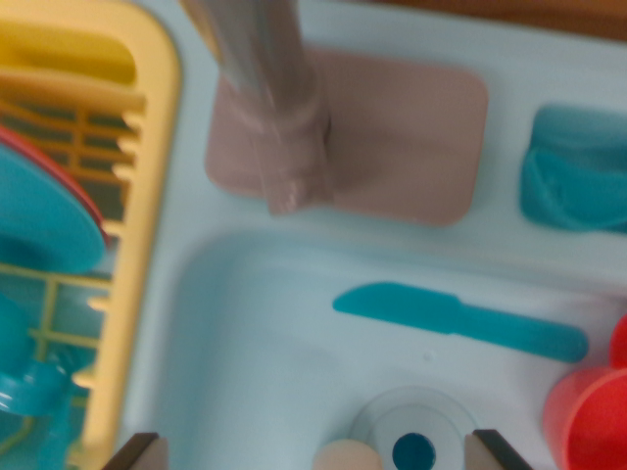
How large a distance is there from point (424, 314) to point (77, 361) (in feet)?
0.484

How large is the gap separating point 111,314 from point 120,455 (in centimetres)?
7.2

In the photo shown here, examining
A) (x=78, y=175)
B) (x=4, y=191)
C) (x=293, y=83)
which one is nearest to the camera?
(x=293, y=83)

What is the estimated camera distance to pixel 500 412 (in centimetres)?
25.7

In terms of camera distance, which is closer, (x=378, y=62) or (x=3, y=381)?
(x=378, y=62)

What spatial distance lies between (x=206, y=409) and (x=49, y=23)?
0.524ft

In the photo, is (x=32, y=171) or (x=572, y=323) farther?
(x=572, y=323)

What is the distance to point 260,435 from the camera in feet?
0.853

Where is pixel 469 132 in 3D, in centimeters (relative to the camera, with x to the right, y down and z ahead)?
(4.7, -3.3, 18.3)

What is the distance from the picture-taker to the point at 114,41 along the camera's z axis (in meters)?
0.202

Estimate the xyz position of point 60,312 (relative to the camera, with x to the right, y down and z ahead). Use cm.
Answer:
(-11.0, 3.1, 25.9)

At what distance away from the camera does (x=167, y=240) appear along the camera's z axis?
0.197m

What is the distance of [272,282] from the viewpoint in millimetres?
261

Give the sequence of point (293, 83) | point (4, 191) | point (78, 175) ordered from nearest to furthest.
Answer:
point (293, 83), point (4, 191), point (78, 175)

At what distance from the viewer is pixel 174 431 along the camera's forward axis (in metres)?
0.225

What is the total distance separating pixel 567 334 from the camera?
253 millimetres

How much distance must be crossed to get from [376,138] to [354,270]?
3.42 inches

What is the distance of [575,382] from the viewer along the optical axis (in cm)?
23.5

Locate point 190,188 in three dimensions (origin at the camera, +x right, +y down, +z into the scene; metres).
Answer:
(-0.042, -0.017, 0.197)

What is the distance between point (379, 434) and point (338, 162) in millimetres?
133

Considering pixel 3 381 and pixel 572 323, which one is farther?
pixel 572 323

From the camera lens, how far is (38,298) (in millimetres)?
258

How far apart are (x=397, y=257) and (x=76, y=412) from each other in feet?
0.431
